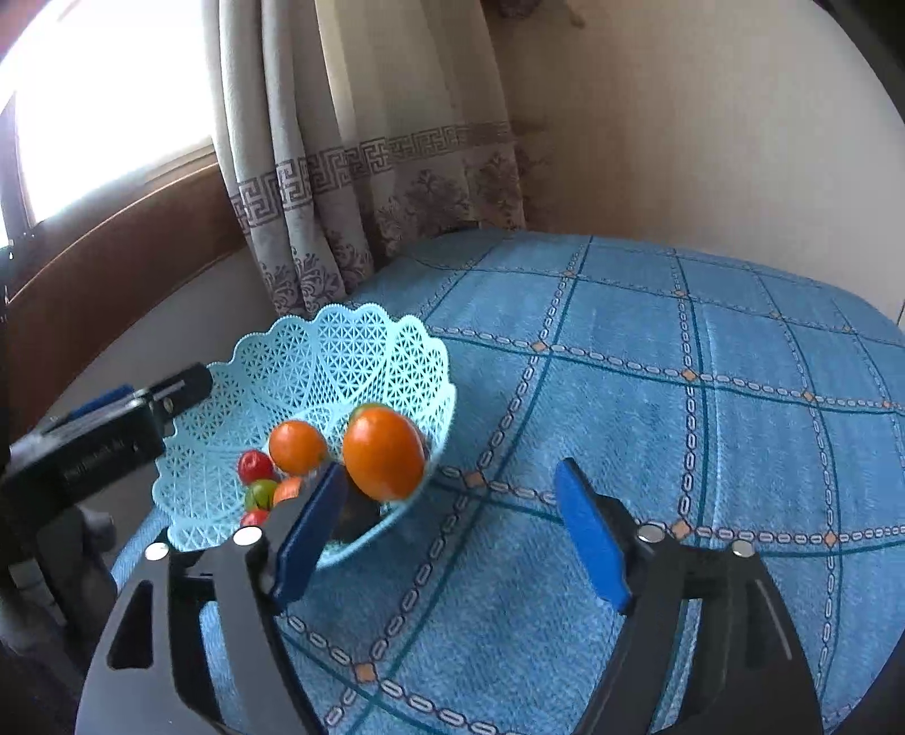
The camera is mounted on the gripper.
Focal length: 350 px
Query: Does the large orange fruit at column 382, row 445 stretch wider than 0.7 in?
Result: yes
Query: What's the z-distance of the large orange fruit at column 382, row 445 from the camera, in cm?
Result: 13.8 cm
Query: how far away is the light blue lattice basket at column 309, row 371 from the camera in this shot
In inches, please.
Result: 10.8 in
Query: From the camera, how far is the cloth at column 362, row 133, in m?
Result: 0.359 m
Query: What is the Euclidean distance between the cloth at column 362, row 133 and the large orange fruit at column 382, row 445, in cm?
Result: 41.0 cm
